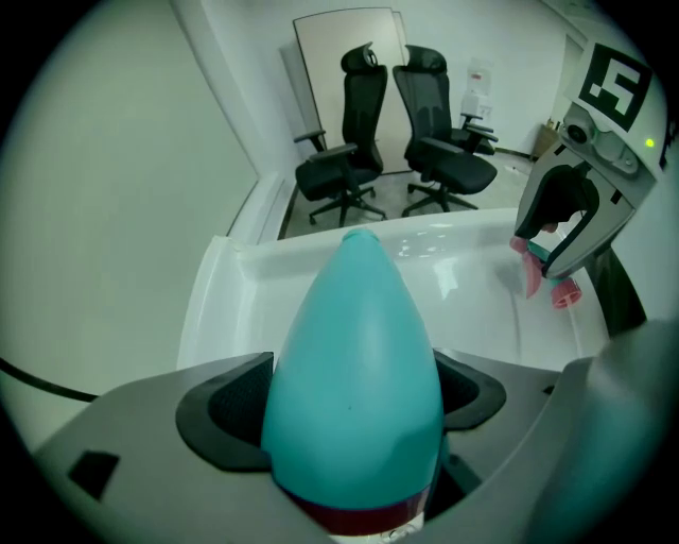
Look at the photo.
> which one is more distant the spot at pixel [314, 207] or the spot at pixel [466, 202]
the spot at pixel [314, 207]
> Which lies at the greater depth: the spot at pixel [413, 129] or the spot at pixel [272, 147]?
the spot at pixel [272, 147]
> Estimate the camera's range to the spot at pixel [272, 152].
1207 mm
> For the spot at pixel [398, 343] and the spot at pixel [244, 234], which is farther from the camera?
the spot at pixel [244, 234]
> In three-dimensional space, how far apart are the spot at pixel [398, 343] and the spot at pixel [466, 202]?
1641 mm
